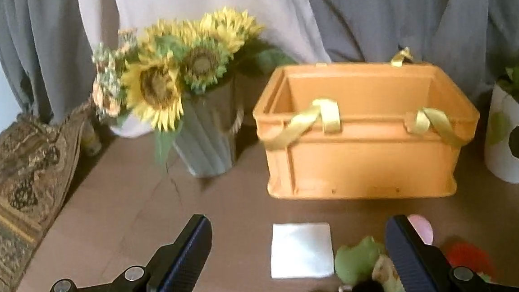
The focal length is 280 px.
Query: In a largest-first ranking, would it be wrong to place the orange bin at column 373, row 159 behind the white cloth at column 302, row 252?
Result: yes
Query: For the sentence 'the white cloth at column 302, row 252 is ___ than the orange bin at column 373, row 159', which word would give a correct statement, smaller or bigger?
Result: smaller
